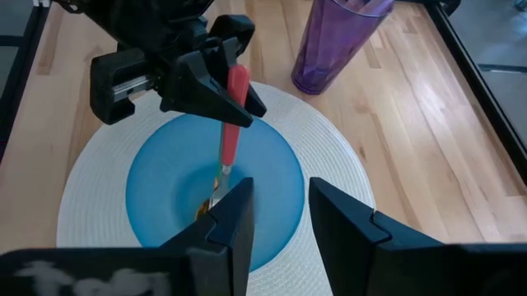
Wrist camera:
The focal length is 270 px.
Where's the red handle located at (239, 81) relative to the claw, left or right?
Left
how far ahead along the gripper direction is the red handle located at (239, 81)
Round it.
Approximately 14 centimeters
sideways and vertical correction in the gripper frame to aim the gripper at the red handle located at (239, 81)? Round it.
Left: 3 centimeters, then up: 3 centimeters
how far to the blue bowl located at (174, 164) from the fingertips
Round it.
Approximately 22 centimeters
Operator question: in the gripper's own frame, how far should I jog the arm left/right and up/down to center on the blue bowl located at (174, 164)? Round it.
Left: 11 centimeters, then down: 7 centimeters
